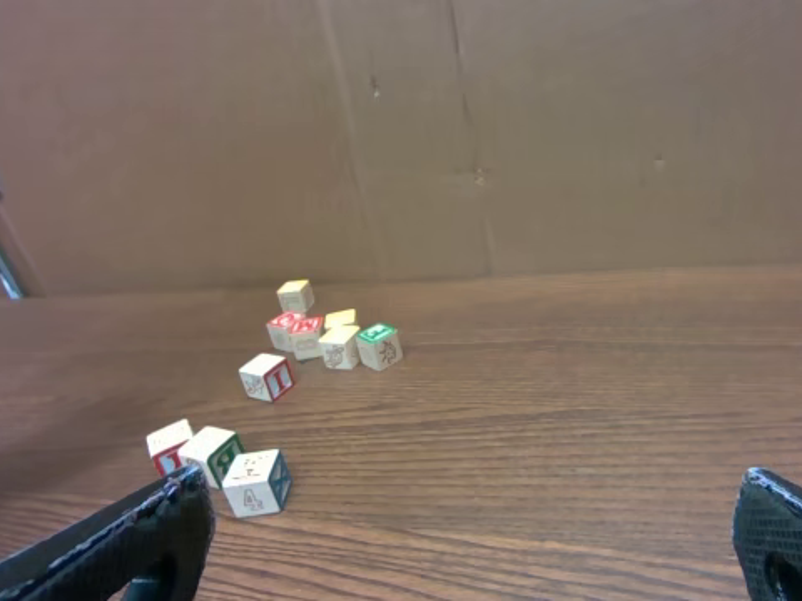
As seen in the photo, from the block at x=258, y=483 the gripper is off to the right.
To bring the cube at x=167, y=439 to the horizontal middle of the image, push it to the right.
